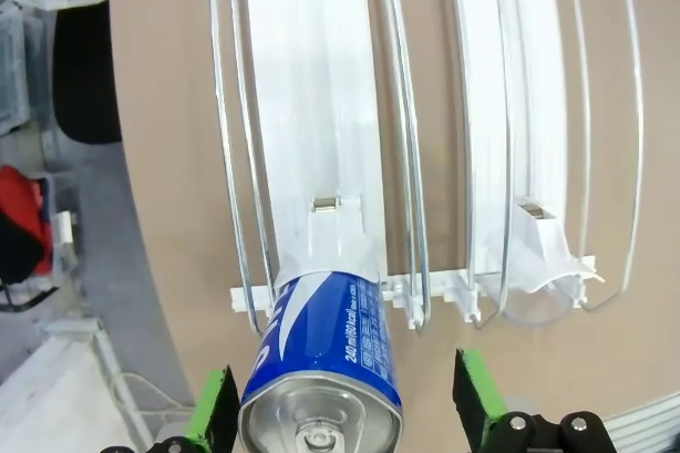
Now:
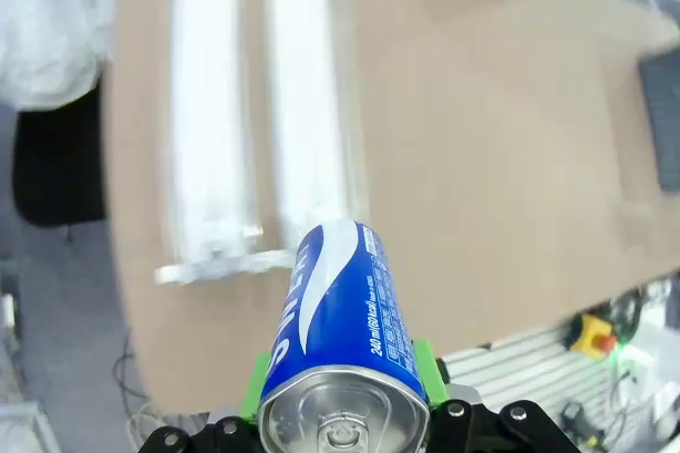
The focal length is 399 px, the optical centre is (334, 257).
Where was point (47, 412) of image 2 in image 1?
[107, 329]
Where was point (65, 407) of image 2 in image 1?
[128, 325]
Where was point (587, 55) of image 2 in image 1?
out of view
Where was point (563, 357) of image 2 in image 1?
out of view
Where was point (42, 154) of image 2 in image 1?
[88, 58]
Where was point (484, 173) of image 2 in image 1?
out of view
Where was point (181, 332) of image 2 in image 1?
hidden
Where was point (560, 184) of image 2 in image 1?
out of view
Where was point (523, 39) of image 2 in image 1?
out of view
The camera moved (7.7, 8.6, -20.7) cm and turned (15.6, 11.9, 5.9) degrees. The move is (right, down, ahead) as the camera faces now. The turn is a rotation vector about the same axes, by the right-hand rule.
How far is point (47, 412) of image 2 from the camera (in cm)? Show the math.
Match in image 1: (107, 329)
Lens distortion: too large to triangulate
Depth ≈ 120.8 cm
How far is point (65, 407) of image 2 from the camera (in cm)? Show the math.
Match in image 1: (128, 325)
Lens distortion: too large to triangulate
Depth ≈ 122.4 cm
